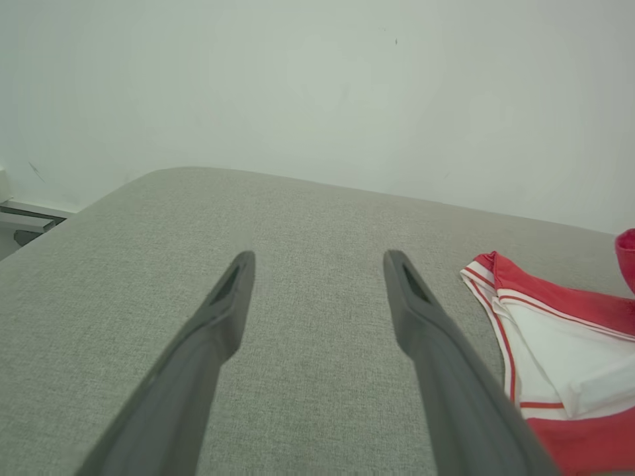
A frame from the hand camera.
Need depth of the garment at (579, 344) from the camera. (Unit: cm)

Roughly 25.6 cm.

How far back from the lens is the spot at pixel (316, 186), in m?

It's about 0.492 m away.

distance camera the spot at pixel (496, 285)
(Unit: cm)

Somewhere near 29.9 cm.

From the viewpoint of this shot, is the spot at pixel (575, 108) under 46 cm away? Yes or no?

No.

